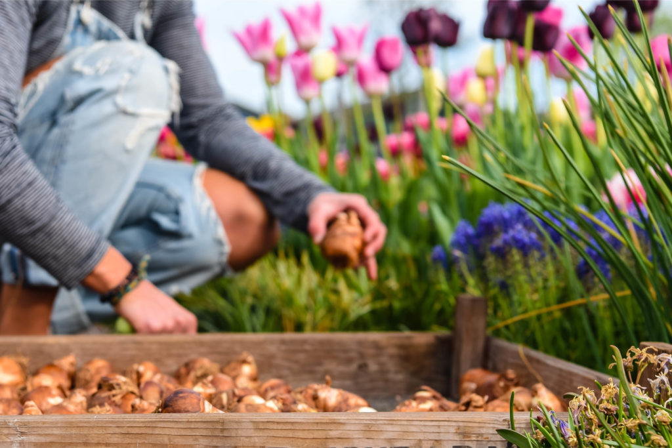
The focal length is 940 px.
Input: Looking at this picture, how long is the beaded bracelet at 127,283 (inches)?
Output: 2.9
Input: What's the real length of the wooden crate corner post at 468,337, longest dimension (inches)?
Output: 4.8
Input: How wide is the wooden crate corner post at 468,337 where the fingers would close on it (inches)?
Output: 1.5
